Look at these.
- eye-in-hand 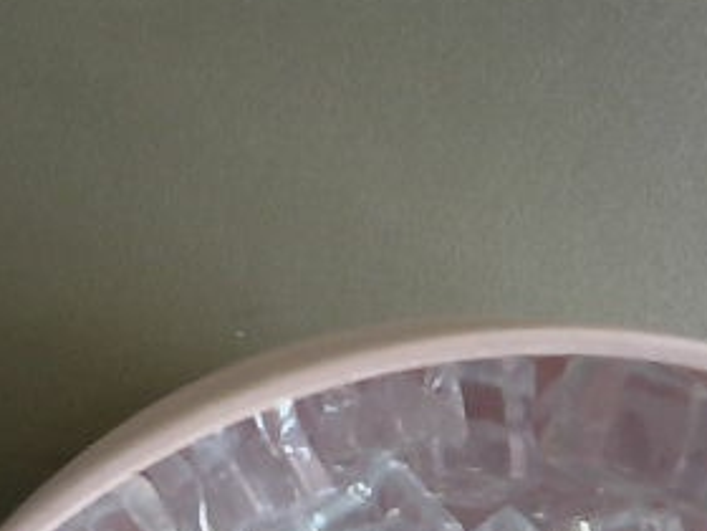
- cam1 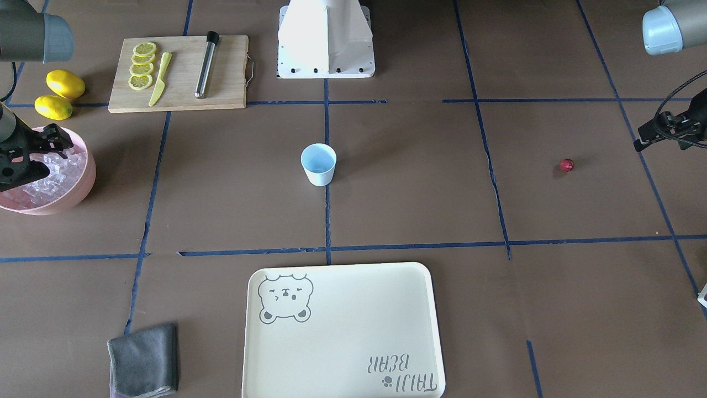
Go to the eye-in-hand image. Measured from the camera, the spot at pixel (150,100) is 22.9cm away.
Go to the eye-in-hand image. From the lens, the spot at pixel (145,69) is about 22.8cm away.
